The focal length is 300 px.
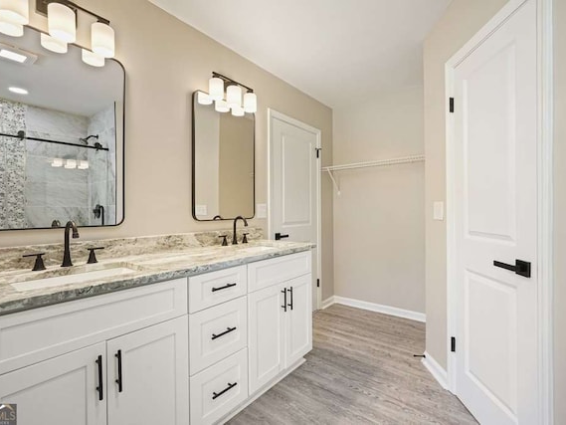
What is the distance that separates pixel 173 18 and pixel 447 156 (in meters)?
2.02

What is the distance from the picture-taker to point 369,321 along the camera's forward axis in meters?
3.14

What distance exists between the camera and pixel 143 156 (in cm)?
179

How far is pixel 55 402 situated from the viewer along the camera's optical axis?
985 millimetres

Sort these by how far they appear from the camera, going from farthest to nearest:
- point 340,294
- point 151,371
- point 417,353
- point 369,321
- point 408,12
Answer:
point 340,294 > point 369,321 > point 417,353 > point 408,12 > point 151,371

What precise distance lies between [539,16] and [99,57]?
2.05 m

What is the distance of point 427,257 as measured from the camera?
2.28 m

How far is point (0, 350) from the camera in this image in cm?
88

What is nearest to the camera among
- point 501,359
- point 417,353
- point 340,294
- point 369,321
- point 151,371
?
point 151,371

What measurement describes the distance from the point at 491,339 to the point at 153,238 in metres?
1.95

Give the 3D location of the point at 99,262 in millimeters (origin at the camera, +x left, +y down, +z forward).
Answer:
(968, 263, 1525)

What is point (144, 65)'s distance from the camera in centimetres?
181

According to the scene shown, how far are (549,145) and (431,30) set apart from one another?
4.85ft

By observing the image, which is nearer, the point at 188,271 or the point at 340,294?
the point at 188,271

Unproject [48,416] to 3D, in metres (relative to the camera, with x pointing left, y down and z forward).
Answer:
(0.79, 0.69, 0.97)

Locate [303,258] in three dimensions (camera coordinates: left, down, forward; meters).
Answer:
(-0.15, 0.35, 2.25)

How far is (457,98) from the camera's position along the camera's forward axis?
186 cm

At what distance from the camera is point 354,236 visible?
3.63 metres

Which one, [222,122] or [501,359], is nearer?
[501,359]

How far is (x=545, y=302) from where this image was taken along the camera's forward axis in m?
1.20

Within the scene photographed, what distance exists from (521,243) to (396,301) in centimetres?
216

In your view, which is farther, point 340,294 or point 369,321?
point 340,294

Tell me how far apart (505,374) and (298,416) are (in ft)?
3.51
